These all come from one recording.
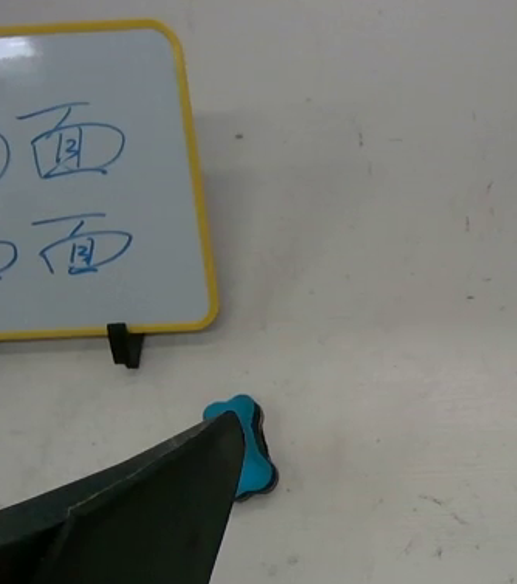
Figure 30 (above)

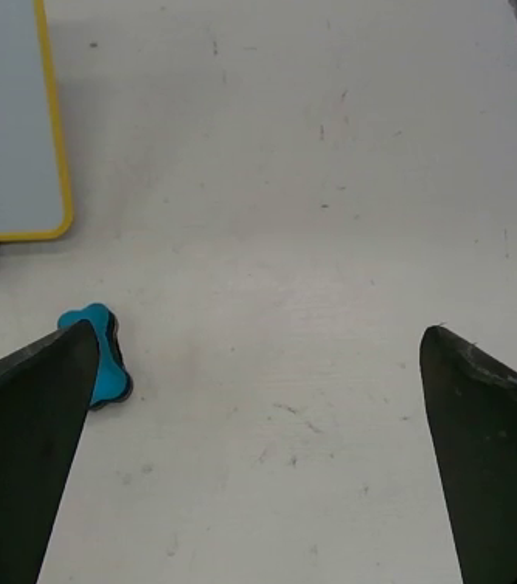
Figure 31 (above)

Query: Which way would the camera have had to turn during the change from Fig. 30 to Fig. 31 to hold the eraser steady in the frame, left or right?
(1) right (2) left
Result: (2) left
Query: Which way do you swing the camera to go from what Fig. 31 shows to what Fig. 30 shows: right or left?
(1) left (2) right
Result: (1) left
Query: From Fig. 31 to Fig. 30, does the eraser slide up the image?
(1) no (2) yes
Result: (1) no
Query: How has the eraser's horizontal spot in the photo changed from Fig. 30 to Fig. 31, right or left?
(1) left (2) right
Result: (1) left
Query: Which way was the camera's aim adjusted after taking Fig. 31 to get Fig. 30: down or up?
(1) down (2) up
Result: (2) up
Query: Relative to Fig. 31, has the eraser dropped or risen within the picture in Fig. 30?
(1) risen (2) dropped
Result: (2) dropped
